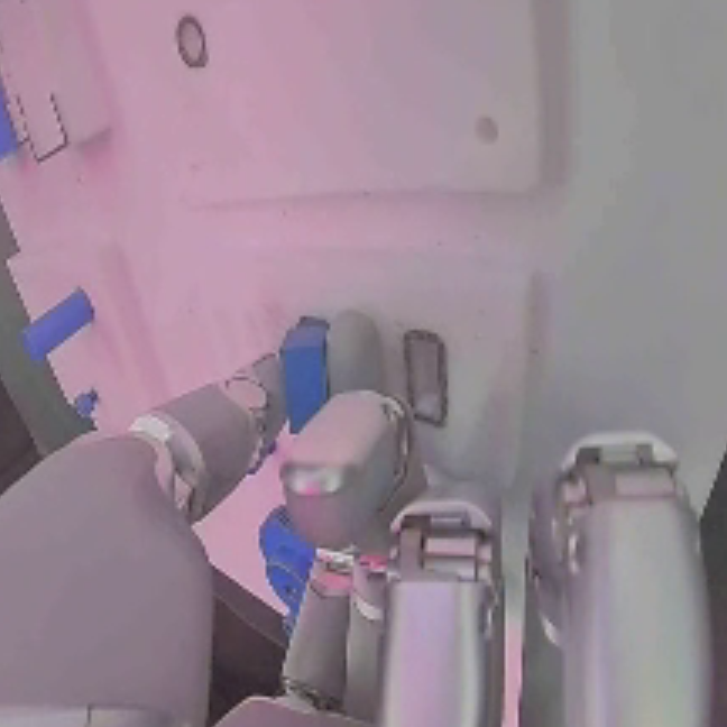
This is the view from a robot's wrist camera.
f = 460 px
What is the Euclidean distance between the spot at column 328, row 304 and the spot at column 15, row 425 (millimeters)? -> Approximately 1306 mm
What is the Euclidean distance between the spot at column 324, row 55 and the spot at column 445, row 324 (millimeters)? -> Approximately 59 mm
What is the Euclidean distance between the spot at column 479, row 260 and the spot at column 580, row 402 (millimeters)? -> Approximately 38 mm
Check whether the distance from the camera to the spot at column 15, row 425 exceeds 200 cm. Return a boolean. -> False
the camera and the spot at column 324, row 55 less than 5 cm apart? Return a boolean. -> False
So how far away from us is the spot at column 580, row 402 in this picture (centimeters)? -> Approximately 11 cm
